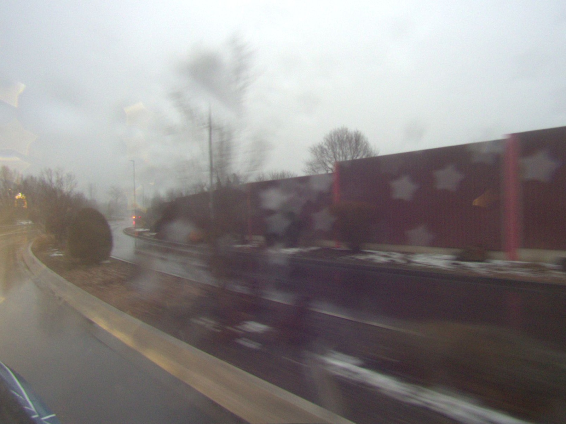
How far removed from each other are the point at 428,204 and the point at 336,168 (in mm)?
3927

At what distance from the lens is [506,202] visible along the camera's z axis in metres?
9.27

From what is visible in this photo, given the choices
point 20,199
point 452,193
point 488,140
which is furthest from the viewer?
point 20,199

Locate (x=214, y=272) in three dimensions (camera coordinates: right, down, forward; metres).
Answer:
(-3.15, 2.72, 16.59)

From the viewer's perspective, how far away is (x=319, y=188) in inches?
555

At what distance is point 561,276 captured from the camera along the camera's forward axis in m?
6.80

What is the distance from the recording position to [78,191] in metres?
16.9

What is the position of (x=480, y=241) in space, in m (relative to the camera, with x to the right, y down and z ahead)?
(5.57, 0.81, 9.67)

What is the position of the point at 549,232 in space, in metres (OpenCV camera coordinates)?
(6.70, 0.50, 8.56)

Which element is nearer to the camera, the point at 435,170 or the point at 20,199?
the point at 435,170

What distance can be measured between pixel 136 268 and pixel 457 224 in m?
9.29

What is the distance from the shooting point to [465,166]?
998cm

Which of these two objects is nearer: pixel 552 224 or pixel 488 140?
pixel 552 224

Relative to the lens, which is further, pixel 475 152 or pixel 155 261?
pixel 155 261

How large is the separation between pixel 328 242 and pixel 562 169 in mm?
7867

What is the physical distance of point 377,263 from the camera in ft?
32.0

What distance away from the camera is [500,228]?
9.36m

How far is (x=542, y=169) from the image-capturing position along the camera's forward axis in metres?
8.64

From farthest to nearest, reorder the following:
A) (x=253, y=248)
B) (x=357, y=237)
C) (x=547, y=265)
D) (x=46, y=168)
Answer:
(x=46, y=168)
(x=357, y=237)
(x=547, y=265)
(x=253, y=248)

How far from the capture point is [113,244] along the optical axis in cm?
1085

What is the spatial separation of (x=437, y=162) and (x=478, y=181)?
1.32m

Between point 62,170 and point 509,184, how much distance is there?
18.0m

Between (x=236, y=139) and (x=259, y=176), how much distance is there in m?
0.65
